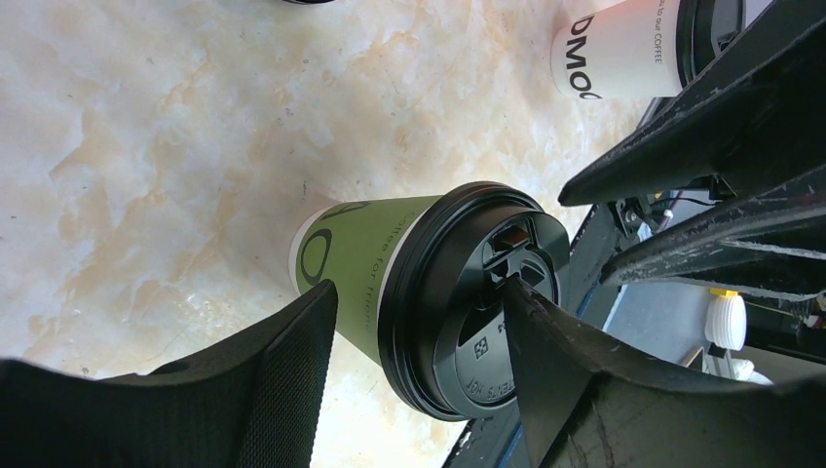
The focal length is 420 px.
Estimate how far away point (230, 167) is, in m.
0.198
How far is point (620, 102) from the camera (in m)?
0.451
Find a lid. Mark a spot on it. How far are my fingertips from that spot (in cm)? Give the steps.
Where the fingertips would meet: at (419, 288), depth ~ 14.9 cm
Lid: at (497, 239), depth ~ 13.8 cm
Forward = object depth - fingertip depth = 13.8 - 14.9 = -1.1 cm
Right of the fingertips ~ 2.5 cm
Down from the fingertips ~ -1.8 cm
Total distance = sqrt(forward**2 + right**2 + down**2) = sqrt((-1.1)**2 + 2.5**2 + (-1.8)**2) = 3.3 cm
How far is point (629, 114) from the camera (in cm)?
46.8
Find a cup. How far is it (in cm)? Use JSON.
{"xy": [417, 255], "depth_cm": 13.3}
